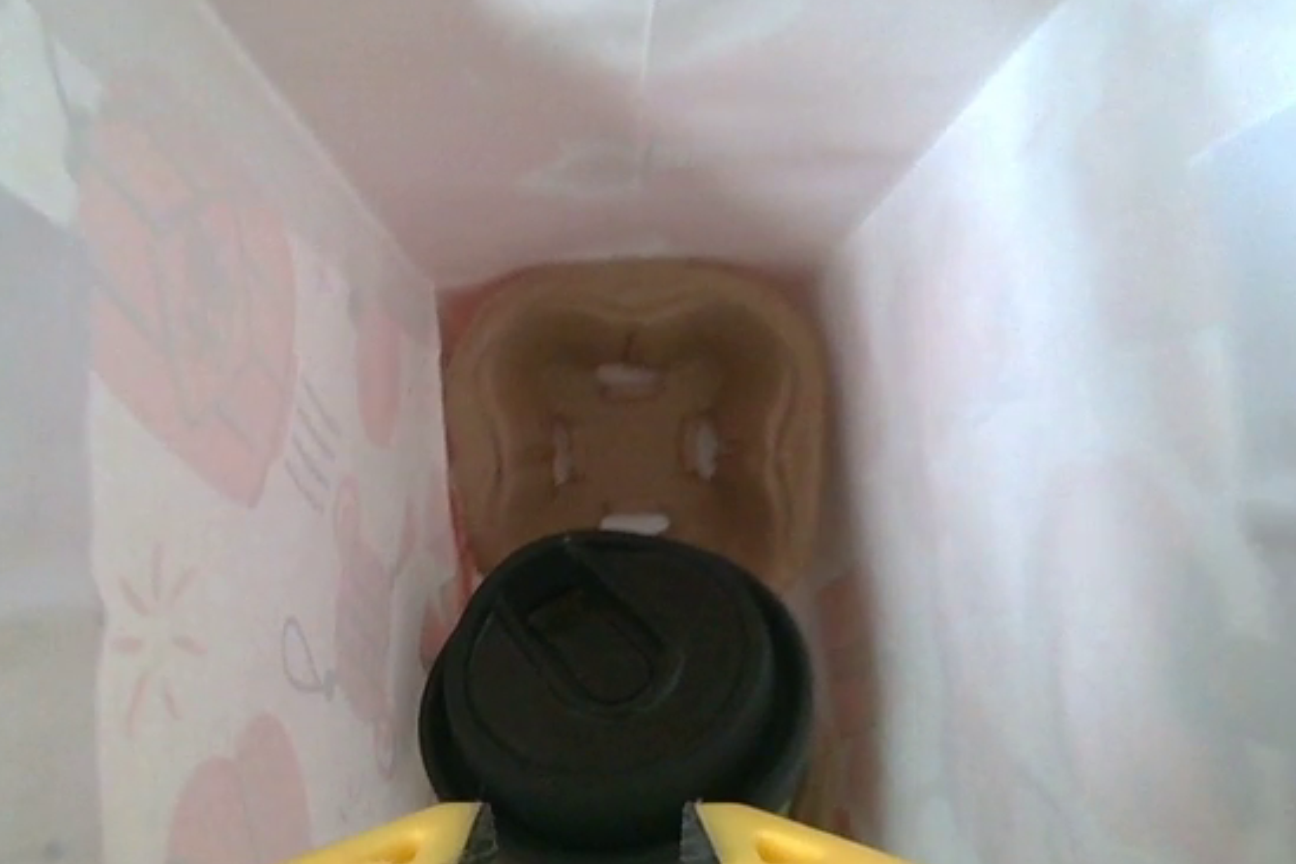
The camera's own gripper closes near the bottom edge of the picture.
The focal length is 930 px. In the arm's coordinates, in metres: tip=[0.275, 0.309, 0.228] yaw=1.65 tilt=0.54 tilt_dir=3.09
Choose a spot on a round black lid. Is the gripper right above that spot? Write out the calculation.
Round black lid: pixel (610, 685)
Going straight down, the gripper lands at: (553, 717)
Gap right in the picture ≈ 0.013 m
Gap up in the picture ≈ 0.006 m
Picture right, in the arm's axes = (cos(yaw), sin(yaw)) = (cos(1.65), sin(1.65)) = (-0.079, 0.997)
Picture up, in the arm's axes = (-sin(yaw), cos(yaw)) = (-0.997, -0.079)
Move = gap right × picture right + gap up × picture up = 0.013 × (-0.079, 0.997) + 0.006 × (-0.997, -0.079) = (-0.007, 0.012) m
Goal = tip + move = (0.275, 0.309) + (-0.007, 0.012) = (0.268, 0.321) m
Length of the move = √((-0.007)² + 0.012²) = 0.014 m
Lined up (within 0.02 m)? 0.014 < 0.02, so yes
